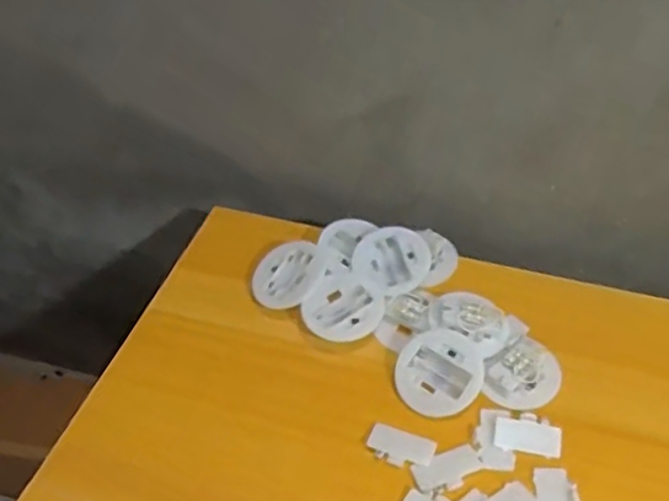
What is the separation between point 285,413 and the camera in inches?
20.38

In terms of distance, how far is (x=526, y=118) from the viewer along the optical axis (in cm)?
56.9

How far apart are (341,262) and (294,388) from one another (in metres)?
0.126

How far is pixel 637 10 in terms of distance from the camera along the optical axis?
471 mm

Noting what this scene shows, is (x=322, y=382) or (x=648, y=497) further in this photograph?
(x=322, y=382)

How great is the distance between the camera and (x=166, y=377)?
531 mm

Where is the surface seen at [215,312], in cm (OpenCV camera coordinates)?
(-10.1, 5.3, 59.0)

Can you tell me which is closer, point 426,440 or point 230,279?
point 426,440

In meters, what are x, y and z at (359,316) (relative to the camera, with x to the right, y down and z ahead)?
(0.021, 0.054, 0.559)

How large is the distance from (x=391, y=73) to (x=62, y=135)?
1.384 ft

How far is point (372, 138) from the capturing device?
64.6 centimetres

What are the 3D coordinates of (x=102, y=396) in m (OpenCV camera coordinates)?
(-0.174, 0.110, 0.526)

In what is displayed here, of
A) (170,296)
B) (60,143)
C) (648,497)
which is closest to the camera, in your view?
(648,497)

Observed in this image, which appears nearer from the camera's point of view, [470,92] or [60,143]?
[470,92]

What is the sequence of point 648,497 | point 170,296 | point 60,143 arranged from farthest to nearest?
point 60,143
point 170,296
point 648,497

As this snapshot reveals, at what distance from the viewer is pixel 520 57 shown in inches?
21.06

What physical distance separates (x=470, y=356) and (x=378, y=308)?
87mm

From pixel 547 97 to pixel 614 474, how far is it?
0.968 ft

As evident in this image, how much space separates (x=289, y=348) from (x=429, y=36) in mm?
279

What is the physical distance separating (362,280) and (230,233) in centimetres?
14.7

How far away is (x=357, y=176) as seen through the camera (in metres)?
0.687

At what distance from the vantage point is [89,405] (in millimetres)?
526

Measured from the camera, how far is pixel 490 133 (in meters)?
0.596
